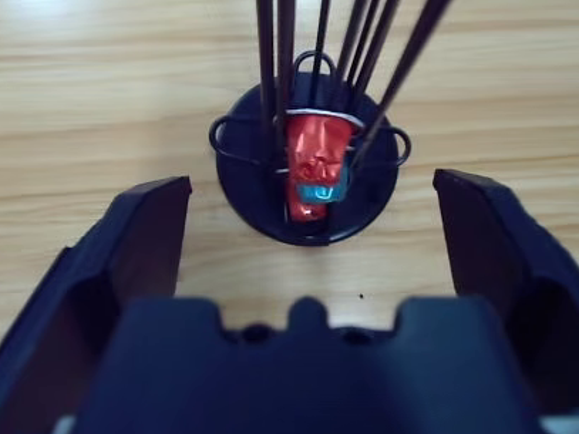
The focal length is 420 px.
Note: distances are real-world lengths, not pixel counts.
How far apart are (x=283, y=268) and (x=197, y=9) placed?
0.180 m

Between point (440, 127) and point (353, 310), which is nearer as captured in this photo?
point (353, 310)

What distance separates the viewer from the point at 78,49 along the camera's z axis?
0.875ft

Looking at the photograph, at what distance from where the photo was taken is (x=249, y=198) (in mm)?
243

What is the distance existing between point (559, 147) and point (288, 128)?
0.675 feet

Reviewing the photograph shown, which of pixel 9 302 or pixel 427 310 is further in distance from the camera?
pixel 9 302

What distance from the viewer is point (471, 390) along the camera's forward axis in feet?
0.157

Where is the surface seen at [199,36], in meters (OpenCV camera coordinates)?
(-0.058, -0.118, 0.272)

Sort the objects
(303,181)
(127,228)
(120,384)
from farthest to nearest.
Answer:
1. (303,181)
2. (127,228)
3. (120,384)

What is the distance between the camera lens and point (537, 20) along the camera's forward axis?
28.7 cm

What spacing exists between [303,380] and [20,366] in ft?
0.140

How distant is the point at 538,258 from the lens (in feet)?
0.254

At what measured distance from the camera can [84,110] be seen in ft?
0.847

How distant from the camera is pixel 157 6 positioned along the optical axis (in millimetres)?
276

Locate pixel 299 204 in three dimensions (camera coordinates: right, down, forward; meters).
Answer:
(0.005, -0.006, 0.211)

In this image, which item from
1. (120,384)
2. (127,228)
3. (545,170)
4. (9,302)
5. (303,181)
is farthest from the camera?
(545,170)

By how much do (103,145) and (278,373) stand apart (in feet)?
0.783

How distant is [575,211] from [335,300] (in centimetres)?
16.3

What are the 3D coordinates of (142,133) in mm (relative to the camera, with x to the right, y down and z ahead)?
(-88, -51, 257)

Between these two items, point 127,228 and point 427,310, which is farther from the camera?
point 127,228

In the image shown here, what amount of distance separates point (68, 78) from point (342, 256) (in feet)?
0.653

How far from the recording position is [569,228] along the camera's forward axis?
10.07 inches

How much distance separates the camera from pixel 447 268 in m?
0.247
